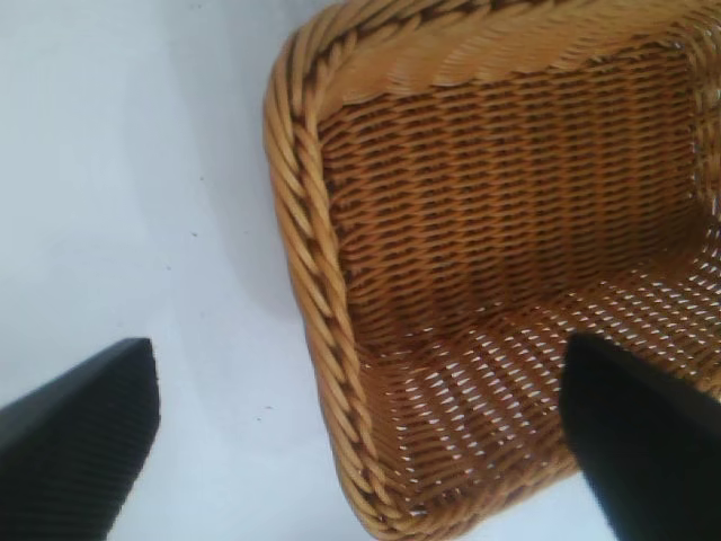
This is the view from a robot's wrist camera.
Taking the point at x=265, y=36 as the reference, the point at x=545, y=144 is farther away by 5.6 centimetres.
The range from the camera to the point at x=411, y=220 is 27.5 centimetres.
Going straight from the point at x=419, y=500 to the point at x=265, y=36 covers 19.4 centimetres.
Of the point at x=610, y=169 and the point at x=419, y=500, the one sitting further away is the point at x=610, y=169.
The distance between the lens and the point at x=79, y=36 is 21.3 centimetres.
The point at x=42, y=176 sits 21.9 centimetres from the camera.
